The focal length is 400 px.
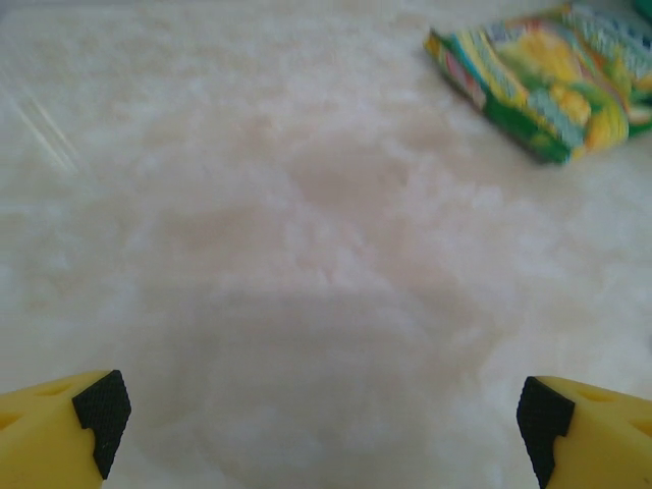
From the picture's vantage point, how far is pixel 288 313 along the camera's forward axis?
0.190 metres

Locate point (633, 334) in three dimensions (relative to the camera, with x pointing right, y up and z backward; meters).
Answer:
(0.141, -0.039, -0.178)

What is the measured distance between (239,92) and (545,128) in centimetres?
20.1

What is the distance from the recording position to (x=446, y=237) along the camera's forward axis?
0.211m

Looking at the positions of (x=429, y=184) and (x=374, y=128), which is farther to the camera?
(x=374, y=128)

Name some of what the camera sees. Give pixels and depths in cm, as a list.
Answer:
- yellow-green snack packet [550, 82]: 24.1 cm

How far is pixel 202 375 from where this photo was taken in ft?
0.572

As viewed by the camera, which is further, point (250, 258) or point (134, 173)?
point (134, 173)

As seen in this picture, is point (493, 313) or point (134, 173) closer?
point (493, 313)

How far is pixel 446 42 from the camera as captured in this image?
275 millimetres

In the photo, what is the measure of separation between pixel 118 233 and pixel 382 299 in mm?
147

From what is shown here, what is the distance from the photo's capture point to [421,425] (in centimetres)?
16.0

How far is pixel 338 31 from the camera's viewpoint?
1.086 ft

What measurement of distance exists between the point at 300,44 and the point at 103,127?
0.164m

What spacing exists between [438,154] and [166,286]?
175mm

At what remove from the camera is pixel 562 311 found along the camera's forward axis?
18.6 cm

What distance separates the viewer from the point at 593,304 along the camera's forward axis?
18.7 cm

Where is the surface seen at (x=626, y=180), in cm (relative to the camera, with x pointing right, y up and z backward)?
(17.8, 3.9, -23.0)
